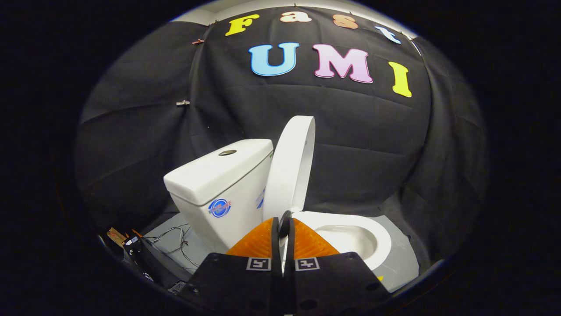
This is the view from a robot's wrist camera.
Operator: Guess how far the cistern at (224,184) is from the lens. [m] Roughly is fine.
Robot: 0.26 m
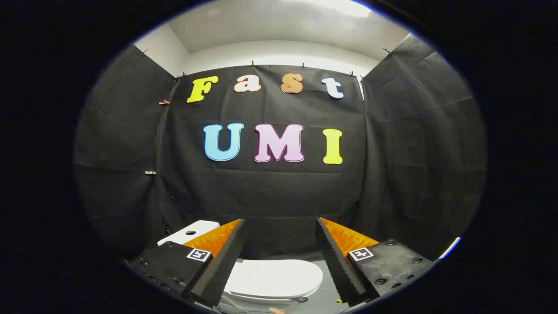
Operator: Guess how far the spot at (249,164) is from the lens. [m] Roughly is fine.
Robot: 0.95 m
